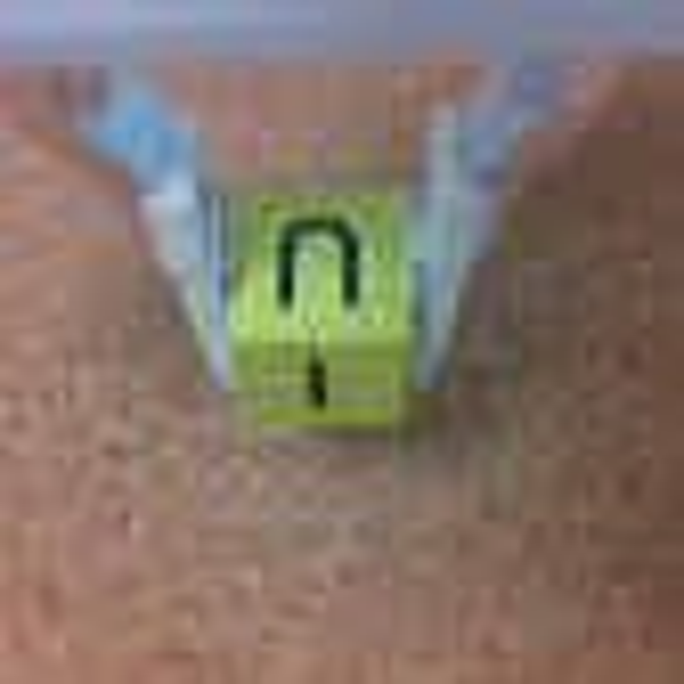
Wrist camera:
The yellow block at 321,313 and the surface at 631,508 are 10.4 centimeters apart.
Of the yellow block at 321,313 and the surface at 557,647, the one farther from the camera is the surface at 557,647.
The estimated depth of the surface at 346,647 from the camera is 20.8 centimeters.
